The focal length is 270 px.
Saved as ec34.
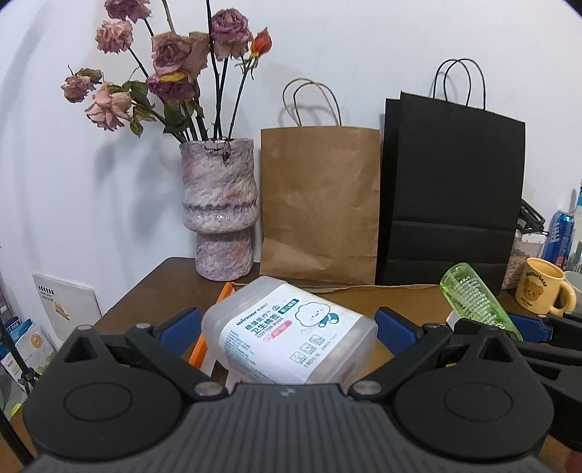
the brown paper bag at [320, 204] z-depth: 45 cm
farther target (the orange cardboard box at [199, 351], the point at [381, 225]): The point at [381, 225]
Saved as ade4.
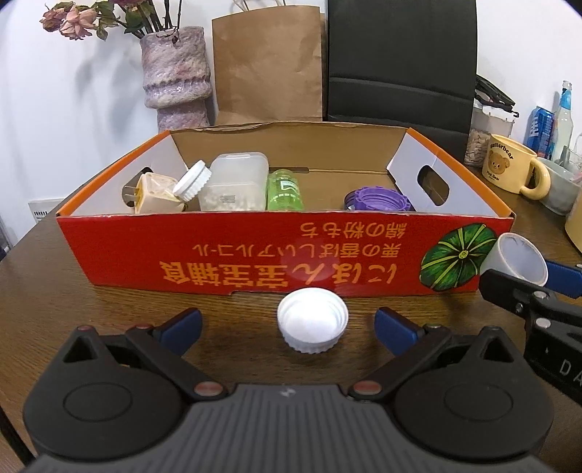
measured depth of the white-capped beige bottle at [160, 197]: 23 cm
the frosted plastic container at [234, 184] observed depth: 25 cm
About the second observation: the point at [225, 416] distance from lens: 5 cm
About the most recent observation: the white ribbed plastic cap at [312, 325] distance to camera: 15 cm
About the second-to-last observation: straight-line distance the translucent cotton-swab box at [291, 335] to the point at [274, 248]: 37 cm
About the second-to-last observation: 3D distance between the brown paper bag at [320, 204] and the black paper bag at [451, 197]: 22 cm
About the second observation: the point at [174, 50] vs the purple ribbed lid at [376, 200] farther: The point at [174, 50]
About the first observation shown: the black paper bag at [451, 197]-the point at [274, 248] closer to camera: The black paper bag at [451, 197]
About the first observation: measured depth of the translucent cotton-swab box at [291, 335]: 13 cm
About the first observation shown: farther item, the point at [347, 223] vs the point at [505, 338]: The point at [347, 223]
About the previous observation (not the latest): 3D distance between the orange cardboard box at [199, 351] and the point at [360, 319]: 15 cm
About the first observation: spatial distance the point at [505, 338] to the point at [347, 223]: 38 cm
